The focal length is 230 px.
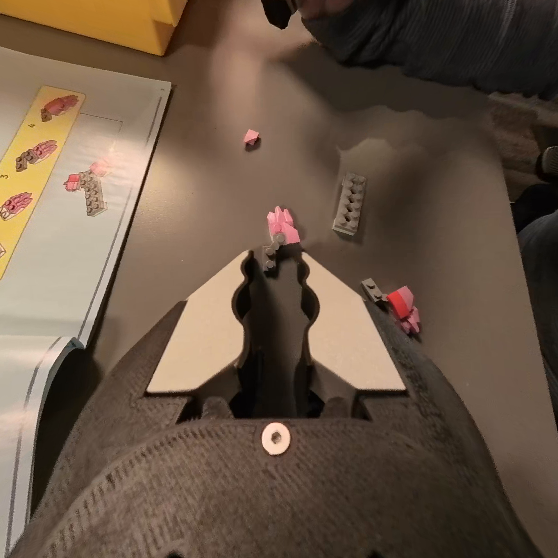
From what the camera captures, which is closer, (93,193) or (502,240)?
(93,193)

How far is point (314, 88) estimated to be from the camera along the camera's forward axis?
8.20 inches

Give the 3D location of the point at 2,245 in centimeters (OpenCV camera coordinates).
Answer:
(-15.6, -1.9, 13.2)

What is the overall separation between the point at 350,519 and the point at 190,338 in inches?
2.38

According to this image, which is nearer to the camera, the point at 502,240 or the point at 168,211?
the point at 168,211

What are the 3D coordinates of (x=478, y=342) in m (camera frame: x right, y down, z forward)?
(0.137, 0.044, 0.162)

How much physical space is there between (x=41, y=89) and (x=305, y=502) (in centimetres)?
27.3

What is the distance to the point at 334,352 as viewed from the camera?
0.074m

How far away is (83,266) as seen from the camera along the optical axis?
13.5 centimetres

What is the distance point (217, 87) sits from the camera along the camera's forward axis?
191 mm

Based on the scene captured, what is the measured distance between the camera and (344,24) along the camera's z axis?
0.197 m

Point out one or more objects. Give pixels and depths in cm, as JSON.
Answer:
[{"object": "loose pink slope brick", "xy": [251, 137], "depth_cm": 17.6}, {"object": "grey two-by-six plate", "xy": [350, 206], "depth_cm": 17.1}, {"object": "tabletop", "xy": [211, 187], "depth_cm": 16.4}, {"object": "open instruction booklet", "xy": [75, 211], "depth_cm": 14.4}]

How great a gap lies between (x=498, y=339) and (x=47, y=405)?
0.273m

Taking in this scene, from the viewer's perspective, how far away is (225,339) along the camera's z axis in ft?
0.256

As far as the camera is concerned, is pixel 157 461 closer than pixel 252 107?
Yes

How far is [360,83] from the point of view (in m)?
0.220

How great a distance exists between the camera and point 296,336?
144 millimetres

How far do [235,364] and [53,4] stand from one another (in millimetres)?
281
